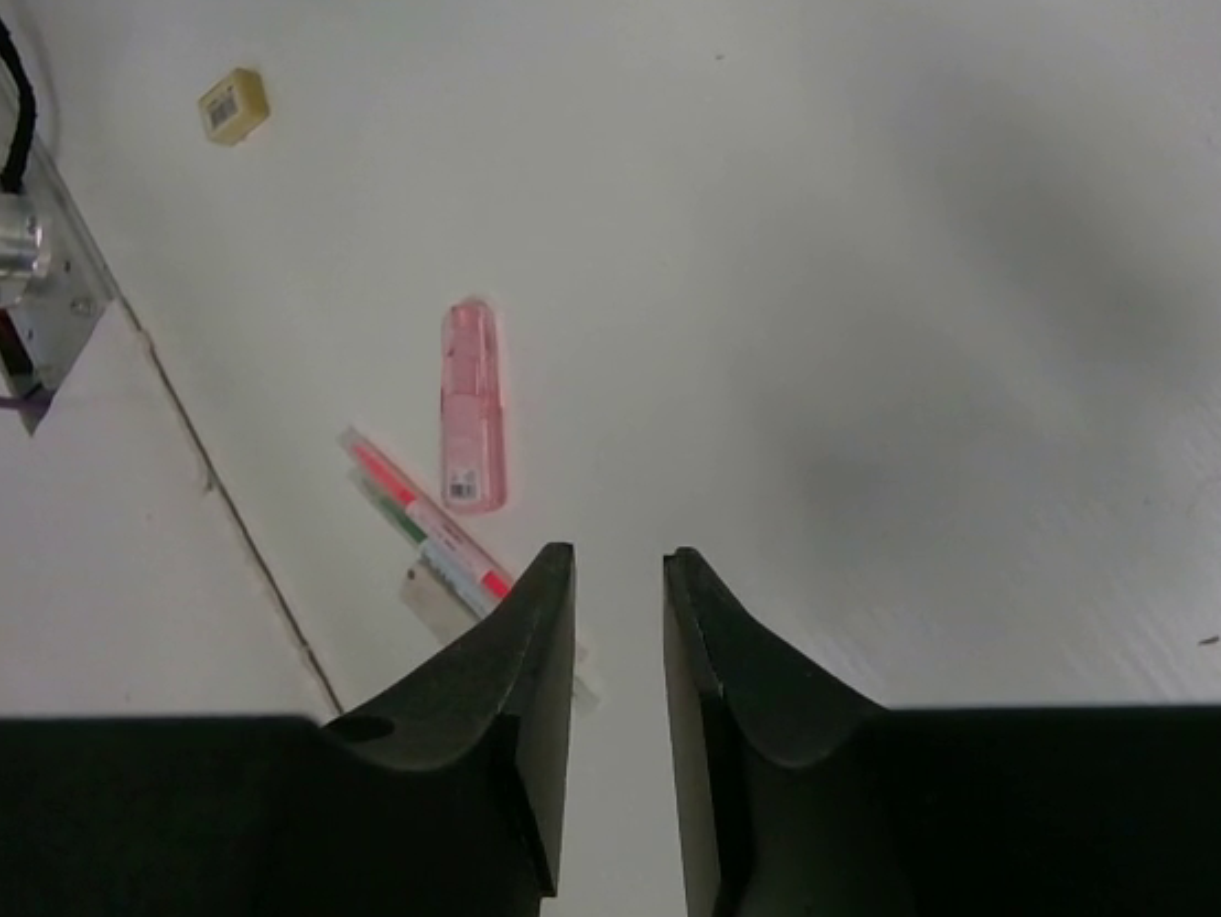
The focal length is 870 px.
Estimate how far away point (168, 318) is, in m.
0.459
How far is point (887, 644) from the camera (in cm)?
27.9
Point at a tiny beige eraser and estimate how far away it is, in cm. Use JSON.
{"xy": [232, 109], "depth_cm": 40.3}
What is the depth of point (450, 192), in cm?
35.6
